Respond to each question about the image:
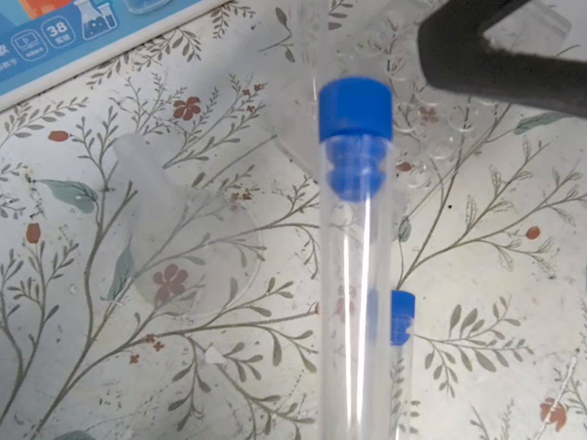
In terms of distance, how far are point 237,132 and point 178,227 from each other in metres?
0.057

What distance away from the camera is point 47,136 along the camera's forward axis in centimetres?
24.8

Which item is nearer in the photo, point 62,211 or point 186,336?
point 186,336

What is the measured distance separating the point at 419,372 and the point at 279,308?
6.8 centimetres

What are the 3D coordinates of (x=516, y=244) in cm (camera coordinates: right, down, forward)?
(10.9, 1.1, 20.5)

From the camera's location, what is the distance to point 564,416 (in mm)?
169

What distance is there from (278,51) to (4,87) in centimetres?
13.4

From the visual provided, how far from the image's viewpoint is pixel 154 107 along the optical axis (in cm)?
25.2

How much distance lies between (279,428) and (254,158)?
4.87 inches

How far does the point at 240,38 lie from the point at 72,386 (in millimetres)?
189

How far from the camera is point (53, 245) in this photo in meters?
0.221

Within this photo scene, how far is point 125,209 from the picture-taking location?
22.7 centimetres

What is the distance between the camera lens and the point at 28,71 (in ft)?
0.781

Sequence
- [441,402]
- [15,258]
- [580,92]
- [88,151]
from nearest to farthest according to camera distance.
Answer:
[580,92] < [441,402] < [15,258] < [88,151]

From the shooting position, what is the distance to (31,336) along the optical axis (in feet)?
0.664

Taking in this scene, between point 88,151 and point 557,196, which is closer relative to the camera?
point 557,196

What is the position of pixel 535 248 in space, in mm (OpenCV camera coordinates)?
(119, 13, 203)

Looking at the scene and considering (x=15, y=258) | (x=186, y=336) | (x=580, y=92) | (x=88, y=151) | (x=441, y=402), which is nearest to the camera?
(x=580, y=92)

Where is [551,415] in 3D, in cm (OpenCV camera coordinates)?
(11.1, 7.8, 17.0)

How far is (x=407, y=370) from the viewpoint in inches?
7.20

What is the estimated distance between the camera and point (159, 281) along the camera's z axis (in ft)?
0.688

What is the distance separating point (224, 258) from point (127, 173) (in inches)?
2.59

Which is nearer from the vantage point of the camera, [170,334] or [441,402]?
[441,402]
